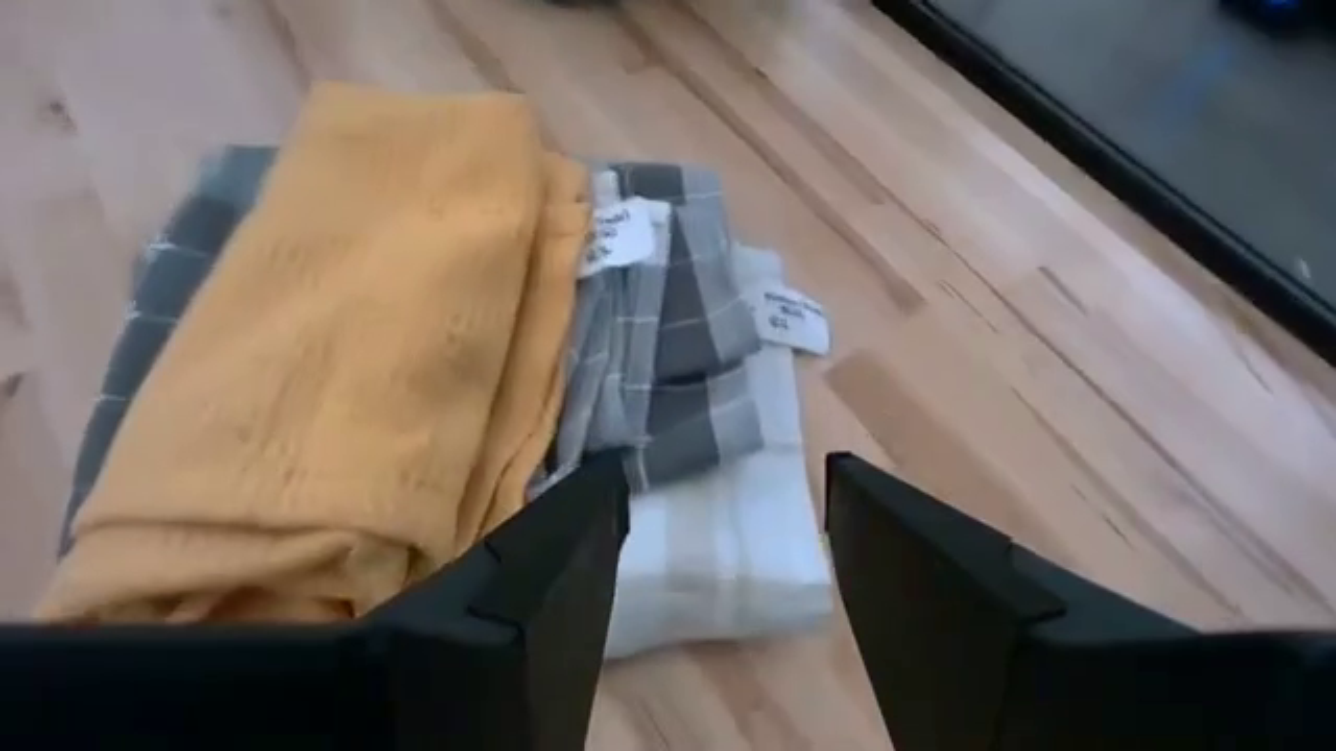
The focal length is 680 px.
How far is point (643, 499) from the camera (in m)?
0.26
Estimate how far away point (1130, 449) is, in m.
0.35
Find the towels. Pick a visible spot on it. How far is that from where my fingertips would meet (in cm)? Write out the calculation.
Where the fingertips would meet: at (732, 492), depth ≈ 10.9 cm
Towels: at (335, 332), depth ≈ 24.2 cm
Forward = object depth - fingertip depth = 24.2 - 10.9 = 13.3 cm
Right of the fingertips ≈ -12.9 cm
Down from the fingertips ≈ -3.4 cm
Total distance = √(forward² + right² + down²) = √(13.3² + (-12.9)² + (-3.4)²) = 18.8 cm
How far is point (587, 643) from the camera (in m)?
0.08
